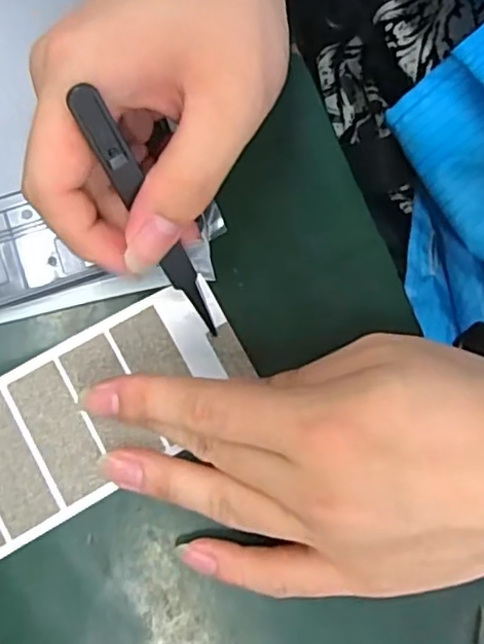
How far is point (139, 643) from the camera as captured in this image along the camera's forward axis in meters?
0.245

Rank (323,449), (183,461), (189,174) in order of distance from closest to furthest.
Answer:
(189,174) → (323,449) → (183,461)

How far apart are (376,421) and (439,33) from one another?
171 mm

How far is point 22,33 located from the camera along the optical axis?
0.245 m

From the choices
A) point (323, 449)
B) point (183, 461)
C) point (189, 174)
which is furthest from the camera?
point (183, 461)

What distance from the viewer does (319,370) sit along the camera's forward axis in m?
0.236

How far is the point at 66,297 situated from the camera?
0.240 m

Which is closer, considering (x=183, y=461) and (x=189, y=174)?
(x=189, y=174)

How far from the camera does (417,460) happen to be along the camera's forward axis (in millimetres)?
210

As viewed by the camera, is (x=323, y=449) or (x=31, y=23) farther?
(x=31, y=23)

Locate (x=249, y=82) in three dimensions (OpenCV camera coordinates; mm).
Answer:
(2, -72, 181)

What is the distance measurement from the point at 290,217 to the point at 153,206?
8.4 cm

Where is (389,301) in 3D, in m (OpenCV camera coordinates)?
(0.057, -0.011, 0.261)

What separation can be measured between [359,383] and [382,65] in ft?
0.720

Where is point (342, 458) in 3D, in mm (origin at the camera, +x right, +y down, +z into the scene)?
(29, 39, 207)

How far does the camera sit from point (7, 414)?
0.239 meters

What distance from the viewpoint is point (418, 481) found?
21.0 cm

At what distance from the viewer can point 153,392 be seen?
222 mm

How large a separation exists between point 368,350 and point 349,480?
0.045 m

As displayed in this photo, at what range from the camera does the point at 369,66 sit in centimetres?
36.0

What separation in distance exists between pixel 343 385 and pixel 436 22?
0.166 metres

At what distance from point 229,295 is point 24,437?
0.308ft
